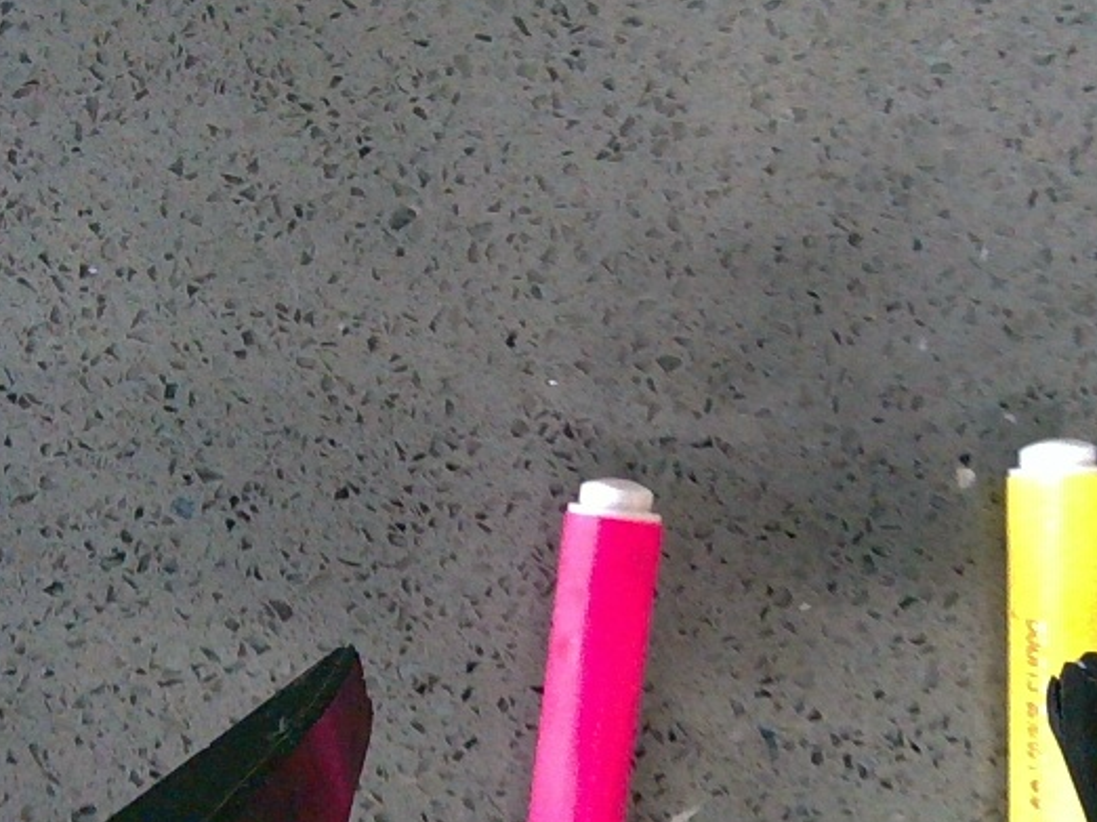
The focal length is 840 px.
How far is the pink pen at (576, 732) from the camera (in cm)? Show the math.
Real span ≈ 1.5 cm
Edge pixels: (540, 728), (634, 739)
Span in pixels = √((634 - 540)² + (739 - 728)²) = 95 px
Depth = focal length · real span / span in pixels = 840 · 1.5 / 95 = 13.3 cm
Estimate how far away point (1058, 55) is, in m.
0.14
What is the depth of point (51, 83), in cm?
14.0
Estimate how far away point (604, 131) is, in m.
0.14
